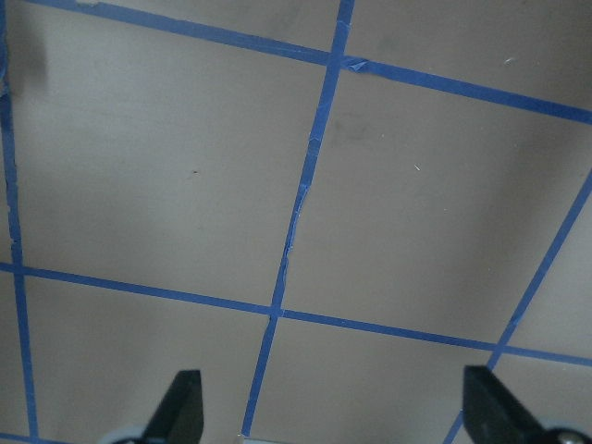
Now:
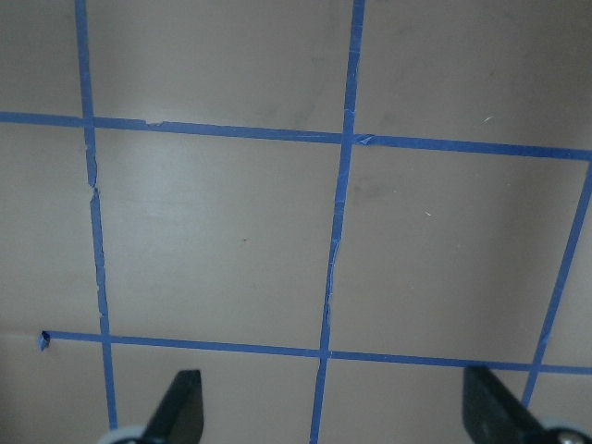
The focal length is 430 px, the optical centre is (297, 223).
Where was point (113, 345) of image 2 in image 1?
[27, 278]
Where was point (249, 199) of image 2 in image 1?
[204, 121]
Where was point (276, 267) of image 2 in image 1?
[229, 209]
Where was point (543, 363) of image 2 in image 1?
[509, 344]
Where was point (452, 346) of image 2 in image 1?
[417, 318]
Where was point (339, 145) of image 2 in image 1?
[323, 67]
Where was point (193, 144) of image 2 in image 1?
[138, 40]
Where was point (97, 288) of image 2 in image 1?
[8, 208]
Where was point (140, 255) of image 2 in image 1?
[62, 175]
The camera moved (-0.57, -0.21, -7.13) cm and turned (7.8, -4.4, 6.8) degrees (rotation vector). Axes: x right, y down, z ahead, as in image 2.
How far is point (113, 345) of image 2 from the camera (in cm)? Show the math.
Same point in image 1: (27, 278)
Lens distortion: small
Without the rotation = (27, 278) rotated by (-7.8, 4.4, -6.8) degrees = (75, 365)
Disparity in x = 75 - 113 = -38 px
Pixels from centre = 75 - 297 = -222 px
Depth = (focal length · move right - pixels from centre · move ahead) / disparity = (430 · (-0.57) - (-222) · (-7.13)) / (-38) = (-245.1 - 1582.86) / (-38) = -1827.96 / (-38) = 48.1 cm
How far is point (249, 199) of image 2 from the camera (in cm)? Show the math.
Same point in image 1: (204, 121)
Lens distortion: small
Without the rotation = (204, 121) rotated by (-7.8, 4.4, -6.8) degrees = (232, 191)
Disparity in x = 232 - 249 = -17 px
Pixels from centre = 232 - 297 = -65 px
Depth = (focal length · move right - pixels from centre · move ahead) / disparity = (430 · (-0.57) - (-65) · (-7.13)) / (-17) = (-245.1 - 463.45) / (-17) = -708.55 / (-17) = 41.7 cm
